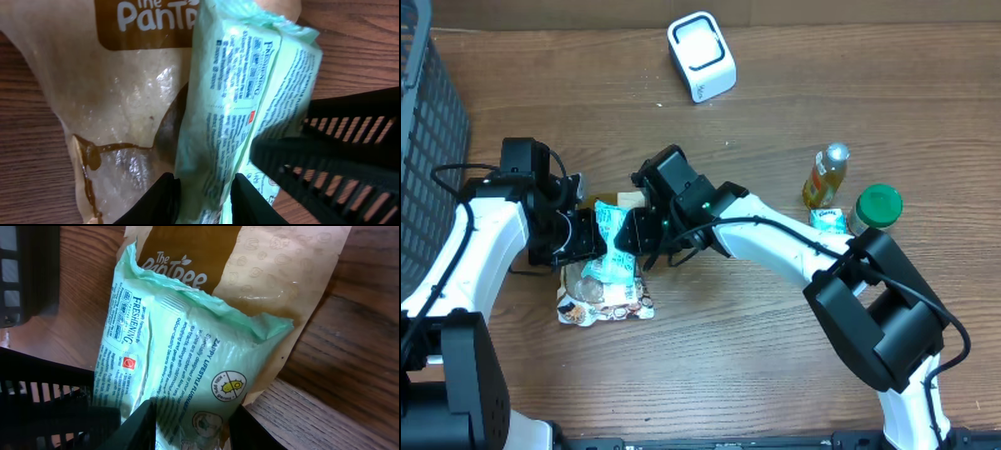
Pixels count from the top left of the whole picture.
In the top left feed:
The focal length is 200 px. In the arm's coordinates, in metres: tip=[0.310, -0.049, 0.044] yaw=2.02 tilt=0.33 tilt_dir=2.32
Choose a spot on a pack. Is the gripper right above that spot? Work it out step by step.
Pack: at (242, 93)
Going straight down, the gripper lands at: (198, 184)
Gap right in the picture ≈ 0.018 m
Gap up in the picture ≈ 0.044 m
Picture right, in the arm's axes = (cos(yaw), sin(yaw)) = (cos(2.02), sin(2.02)) = (-0.434, 0.901)
Picture up, in the arm's axes = (-sin(yaw), cos(yaw)) = (-0.901, -0.434)
Move = gap right · picture right + gap up · picture up = 0.018 · (-0.434, 0.901) + 0.044 · (-0.901, -0.434) = (-0.047, -0.003) m
Target = tip + move = (0.310, -0.049) + (-0.047, -0.003) = (0.263, -0.052) m
Distance to move = √((-0.047)² + (-0.003)²) = 0.047 m
Lined up (within 0.02 m)? 0.047 ≥ 0.02, so no
